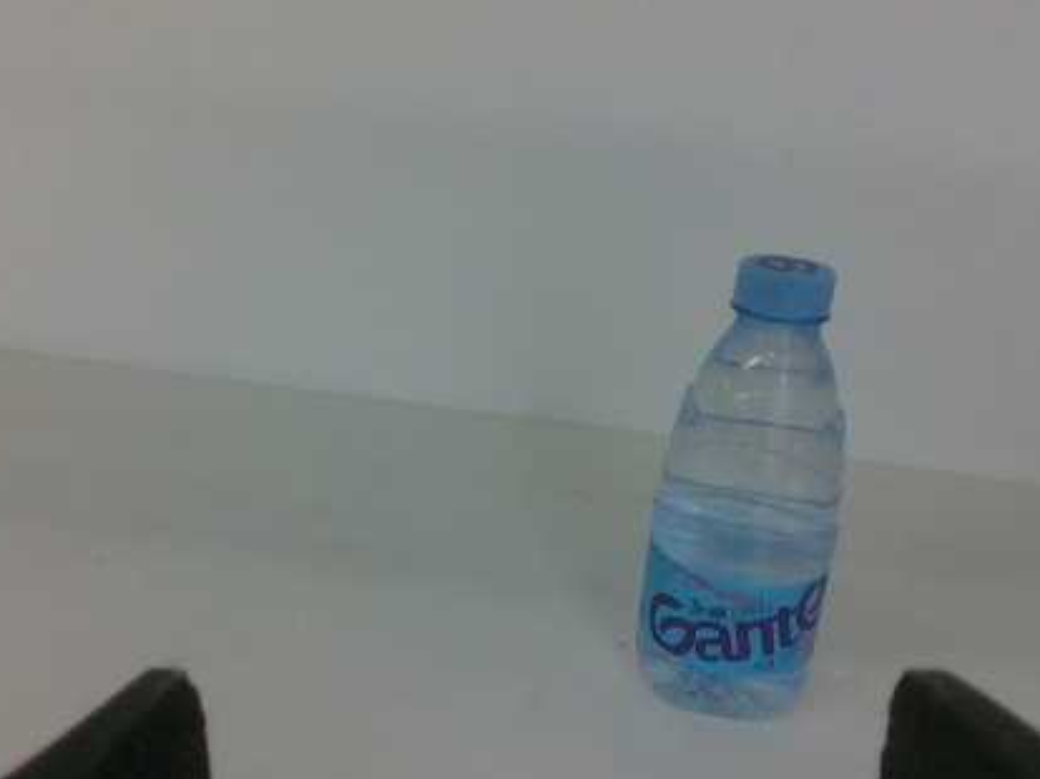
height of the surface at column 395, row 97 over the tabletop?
Its height is 17.4 centimetres.
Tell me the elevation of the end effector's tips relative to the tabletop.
I'd estimate 18.3 centimetres.
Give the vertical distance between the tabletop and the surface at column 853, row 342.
Its height is 6.9 centimetres.
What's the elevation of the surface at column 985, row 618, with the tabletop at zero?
Its height is 0.0 centimetres.
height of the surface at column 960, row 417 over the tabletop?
Its height is 3.3 centimetres.
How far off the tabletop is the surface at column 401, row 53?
Its height is 19.7 centimetres.
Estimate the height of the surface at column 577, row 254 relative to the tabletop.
Its height is 10.0 centimetres.
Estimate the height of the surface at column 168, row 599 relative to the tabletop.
Its height is 0.0 centimetres.
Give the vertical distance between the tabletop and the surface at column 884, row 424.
Its height is 2.3 centimetres.
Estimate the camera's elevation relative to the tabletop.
The camera is at 26.0 centimetres.
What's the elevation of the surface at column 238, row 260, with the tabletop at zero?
It's 7.3 centimetres up.
